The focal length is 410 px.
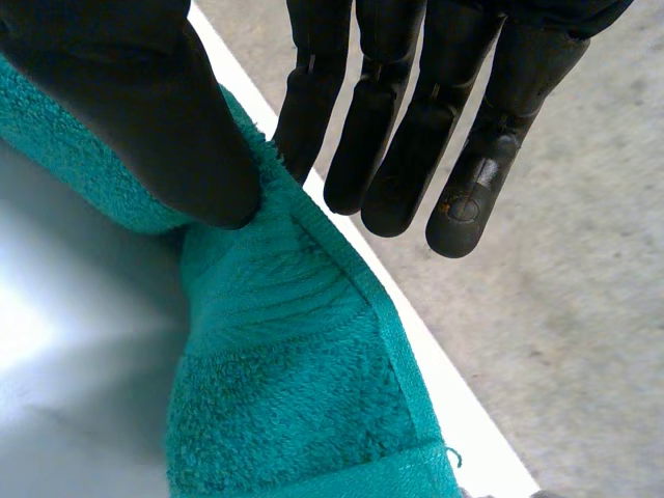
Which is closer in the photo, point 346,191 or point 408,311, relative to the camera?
point 346,191

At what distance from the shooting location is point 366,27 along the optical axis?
0.394 feet

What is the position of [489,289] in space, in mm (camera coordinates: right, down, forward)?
(229, 63, 582)

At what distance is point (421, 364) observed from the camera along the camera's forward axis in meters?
0.522

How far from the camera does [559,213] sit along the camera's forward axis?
53.8 centimetres

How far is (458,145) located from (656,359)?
1.211 ft

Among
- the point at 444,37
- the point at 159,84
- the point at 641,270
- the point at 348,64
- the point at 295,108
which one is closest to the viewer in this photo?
the point at 159,84

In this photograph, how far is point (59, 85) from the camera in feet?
0.213

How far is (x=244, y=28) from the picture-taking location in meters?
0.759

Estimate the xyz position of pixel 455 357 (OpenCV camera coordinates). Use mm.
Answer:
(190, 166, 607)

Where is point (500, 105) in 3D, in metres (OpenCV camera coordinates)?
(0.048, -0.039, 0.113)

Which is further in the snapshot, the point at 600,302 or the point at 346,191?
the point at 600,302

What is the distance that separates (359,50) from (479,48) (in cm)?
60.4

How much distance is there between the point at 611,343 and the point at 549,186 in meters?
0.217

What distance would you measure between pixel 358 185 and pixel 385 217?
0.018m

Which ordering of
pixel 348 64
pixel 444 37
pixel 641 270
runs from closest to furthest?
pixel 444 37, pixel 641 270, pixel 348 64

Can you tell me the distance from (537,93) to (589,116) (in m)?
0.513

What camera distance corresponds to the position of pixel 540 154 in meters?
0.545

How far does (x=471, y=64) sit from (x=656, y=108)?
52.7cm

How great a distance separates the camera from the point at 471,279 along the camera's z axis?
1.943ft

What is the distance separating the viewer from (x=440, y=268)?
0.612 meters

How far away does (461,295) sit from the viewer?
1.969 ft

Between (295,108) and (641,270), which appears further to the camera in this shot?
(641,270)
